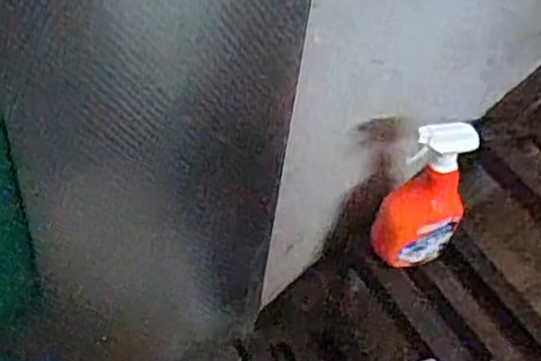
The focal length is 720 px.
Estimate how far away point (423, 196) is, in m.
1.066
